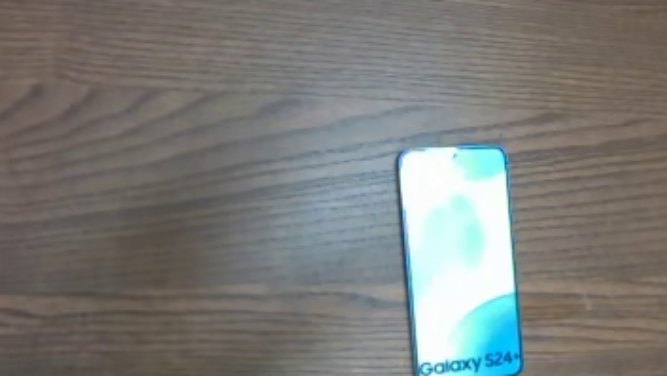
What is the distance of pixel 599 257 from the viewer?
41.9 centimetres

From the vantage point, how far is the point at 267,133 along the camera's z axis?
0.402 metres

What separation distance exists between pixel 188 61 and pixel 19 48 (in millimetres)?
91

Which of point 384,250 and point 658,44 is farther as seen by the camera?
point 658,44

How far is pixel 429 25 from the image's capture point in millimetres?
420

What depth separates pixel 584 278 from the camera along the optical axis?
16.41 inches

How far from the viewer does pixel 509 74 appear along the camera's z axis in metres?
0.423

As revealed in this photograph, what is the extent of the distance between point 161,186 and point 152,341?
93mm

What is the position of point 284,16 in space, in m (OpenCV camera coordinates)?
(-0.029, -0.109, 0.410)

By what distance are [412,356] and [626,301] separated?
16.5 cm

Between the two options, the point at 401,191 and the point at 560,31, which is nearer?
the point at 401,191

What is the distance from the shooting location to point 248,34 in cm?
40.6

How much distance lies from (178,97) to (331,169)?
0.102m

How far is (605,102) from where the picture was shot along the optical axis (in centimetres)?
43.0

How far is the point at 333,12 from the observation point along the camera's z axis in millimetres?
413

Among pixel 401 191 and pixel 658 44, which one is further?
pixel 658 44

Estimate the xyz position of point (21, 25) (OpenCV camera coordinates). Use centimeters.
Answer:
(-17.6, -9.3, 39.3)

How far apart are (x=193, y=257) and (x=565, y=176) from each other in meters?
0.256

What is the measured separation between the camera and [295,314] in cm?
39.4

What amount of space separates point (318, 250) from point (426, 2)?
0.598 ft

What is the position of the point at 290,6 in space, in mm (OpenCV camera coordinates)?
(-26, -115, 411)
